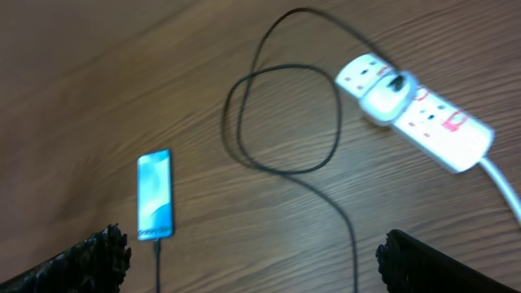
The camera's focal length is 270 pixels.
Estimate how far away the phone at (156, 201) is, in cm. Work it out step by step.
True span ~ 15.8 cm
Edge pixels: (156, 151), (156, 238)
Span in the image = 238 - 151 = 87 px
Depth = focal length * true span / span in the image = 270 * 15.8 / 87 = 49.0 cm
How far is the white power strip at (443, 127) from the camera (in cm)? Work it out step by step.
True span ~ 7.0 cm
Edge pixels: (426, 153), (458, 107)
Span in the image = sqrt((458 - 426)**2 + (153 - 107)**2) = 56 px
Depth = focal length * true span / span in the image = 270 * 7.0 / 56 = 33.8 cm
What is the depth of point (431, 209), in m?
0.34
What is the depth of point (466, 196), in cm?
32.6
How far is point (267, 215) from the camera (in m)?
0.41
